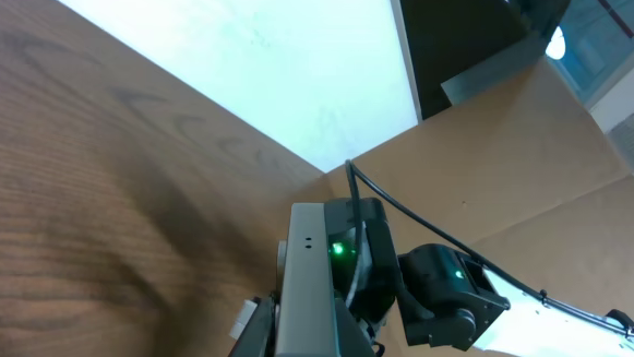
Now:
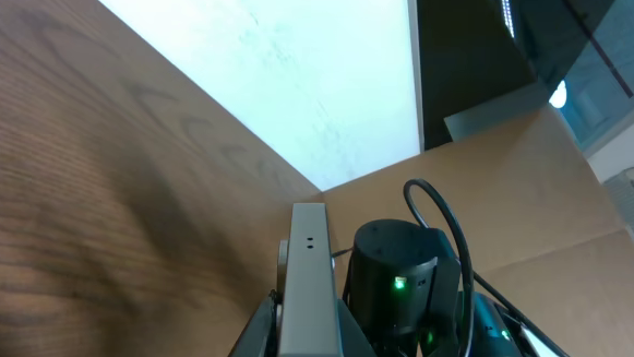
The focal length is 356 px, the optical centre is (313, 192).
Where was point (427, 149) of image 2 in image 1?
[425, 117]
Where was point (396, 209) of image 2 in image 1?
[399, 181]
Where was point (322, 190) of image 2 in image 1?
[325, 172]
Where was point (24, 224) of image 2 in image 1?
[36, 237]
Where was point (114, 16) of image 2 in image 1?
[93, 26]
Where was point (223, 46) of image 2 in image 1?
[205, 41]
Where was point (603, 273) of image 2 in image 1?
[614, 220]
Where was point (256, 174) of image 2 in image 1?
[256, 163]
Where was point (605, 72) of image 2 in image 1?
[603, 15]
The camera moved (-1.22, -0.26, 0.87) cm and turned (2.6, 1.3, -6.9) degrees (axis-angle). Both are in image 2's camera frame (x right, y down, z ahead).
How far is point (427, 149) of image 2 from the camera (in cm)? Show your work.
Match in image 1: (425, 117)
Lens distortion: small
Corrected for the turn = (425, 117) rotated by (-2.6, -1.3, 6.9) degrees = (422, 147)
Parallax in x = 422 - 427 = -5 px, too small to triangulate
Estimated depth ≈ 116.6 cm
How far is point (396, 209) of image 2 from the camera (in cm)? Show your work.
Match in image 1: (399, 181)
Lens distortion: small
Corrected for the turn = (399, 181) rotated by (-2.6, -1.3, 6.9) degrees = (390, 207)
Parallax in x = 390 - 396 = -6 px, too small to triangulate
Estimated depth ≈ 114.5 cm
